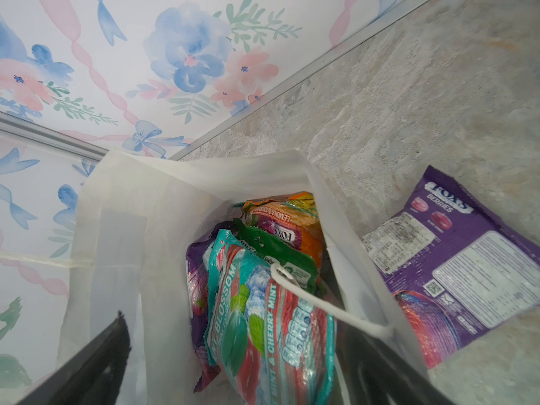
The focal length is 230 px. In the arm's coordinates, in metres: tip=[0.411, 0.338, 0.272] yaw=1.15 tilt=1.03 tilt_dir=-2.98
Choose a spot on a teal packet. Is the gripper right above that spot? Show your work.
Teal packet: at (259, 316)
Spot straight below the gripper: (306, 317)
Gap right in the picture ≈ -0.037 m
Gap up in the picture ≈ -0.001 m
Picture right, in the arm's axes = (cos(yaw), sin(yaw)) = (cos(1.15), sin(1.15)) = (0.408, 0.913)
Picture up, in the arm's axes = (-sin(yaw), cos(yaw)) = (-0.913, 0.408)
Move = gap right × picture right + gap up × picture up = -0.037 × (0.408, 0.913) + (-0.001) × (-0.913, 0.408) = (-0.014, -0.034) m
Goal = tip + move = (0.411, 0.338) + (-0.014, -0.034) = (0.397, 0.304) m
Distance to move = √((-0.014)² + (-0.034)²) = 0.037 m
Lined up (within 0.02 m)? 0.037 ≥ 0.02, so no
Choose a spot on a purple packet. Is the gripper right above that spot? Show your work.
Purple packet: at (477, 267)
Spot straight below the gripper: (306, 317)
Gap right in the picture ≈ 0.091 m
Gap up in the picture ≈ 0.032 m
Picture right, in the arm's axes = (cos(yaw), sin(yaw)) = (cos(1.15), sin(1.15)) = (0.408, 0.913)
Picture up, in the arm's axes = (-sin(yaw), cos(yaw)) = (-0.913, 0.408)
Move = gap right × picture right + gap up × picture up = 0.091 × (0.408, 0.913) + 0.032 × (-0.913, 0.408) = (0.008, 0.096) m
Goal = tip + move = (0.411, 0.338) + (0.008, 0.096) = (0.419, 0.434) m
Distance to move = √(0.008² + 0.096²) = 0.096 m
Lined up (within 0.02 m)? 0.096 ≥ 0.02, so no
